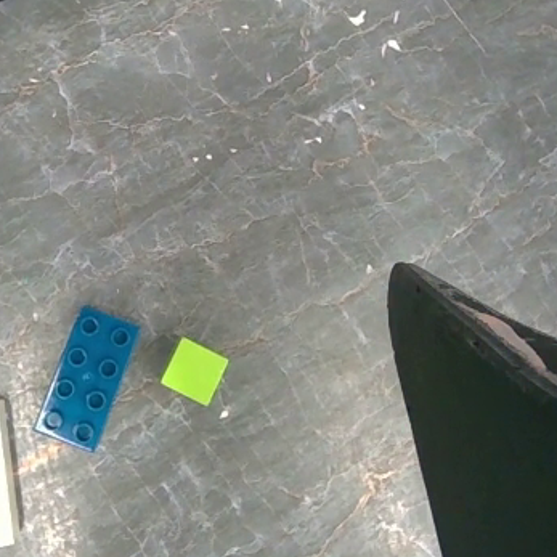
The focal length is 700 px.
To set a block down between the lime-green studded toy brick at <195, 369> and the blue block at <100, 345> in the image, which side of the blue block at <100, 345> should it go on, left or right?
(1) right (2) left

(1) right

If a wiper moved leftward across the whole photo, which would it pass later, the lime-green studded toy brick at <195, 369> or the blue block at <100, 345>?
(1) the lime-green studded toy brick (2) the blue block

(2) the blue block

